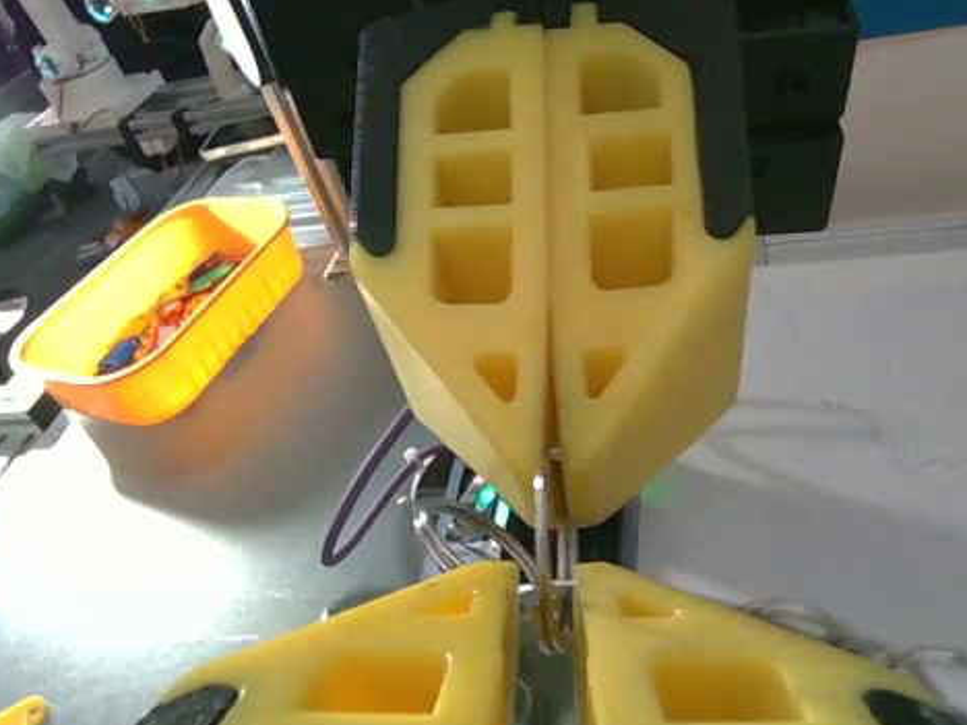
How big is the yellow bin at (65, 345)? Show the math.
Physical size: about 24.0 cm
Opposite edges: (66, 403), (286, 208)
Apparent size = sqrt((286 - 66)^2 + (403 - 208)^2) = 294 px
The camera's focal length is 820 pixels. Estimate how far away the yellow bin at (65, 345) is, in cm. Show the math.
Depth = focal length * physical size / apparent size = 820 * 24.0 / 294 = 66.9 cm
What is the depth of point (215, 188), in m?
0.950
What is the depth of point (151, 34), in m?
1.187
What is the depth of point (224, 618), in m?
0.490
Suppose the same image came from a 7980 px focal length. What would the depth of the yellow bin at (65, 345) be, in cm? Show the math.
Depth = focal length * physical size / apparent size = 7980 * 24.0 / 294 = 651.4 cm
